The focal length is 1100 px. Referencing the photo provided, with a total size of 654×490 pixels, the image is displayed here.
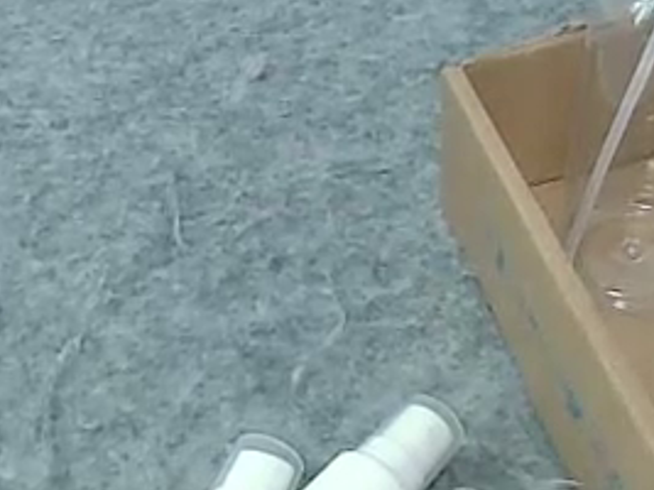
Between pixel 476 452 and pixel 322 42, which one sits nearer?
pixel 476 452

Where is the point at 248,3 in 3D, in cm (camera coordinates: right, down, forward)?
(-2.6, -8.0, 37.9)

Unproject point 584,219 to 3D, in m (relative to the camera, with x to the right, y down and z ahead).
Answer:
(0.067, -0.006, 0.292)

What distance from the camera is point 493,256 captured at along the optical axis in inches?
10.69

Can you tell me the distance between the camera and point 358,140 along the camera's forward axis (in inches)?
12.93

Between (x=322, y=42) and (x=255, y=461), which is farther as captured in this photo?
(x=322, y=42)

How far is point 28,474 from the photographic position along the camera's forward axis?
25.7cm

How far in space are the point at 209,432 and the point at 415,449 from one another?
52mm

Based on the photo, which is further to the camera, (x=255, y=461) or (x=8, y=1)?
(x=8, y=1)

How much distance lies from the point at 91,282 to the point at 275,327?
5.4 centimetres

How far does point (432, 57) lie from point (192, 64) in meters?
0.076

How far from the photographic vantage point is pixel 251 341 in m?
0.276

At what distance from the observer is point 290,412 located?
261 millimetres

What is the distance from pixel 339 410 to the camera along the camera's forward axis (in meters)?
0.260

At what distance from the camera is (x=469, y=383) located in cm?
26.3

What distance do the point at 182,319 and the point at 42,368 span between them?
3.8cm

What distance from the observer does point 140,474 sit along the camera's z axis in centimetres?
25.4

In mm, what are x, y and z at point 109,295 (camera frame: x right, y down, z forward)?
(-58, 13, 291)

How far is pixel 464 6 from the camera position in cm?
37.0

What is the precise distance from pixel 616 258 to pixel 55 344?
14.9 cm

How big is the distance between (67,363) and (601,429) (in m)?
0.132
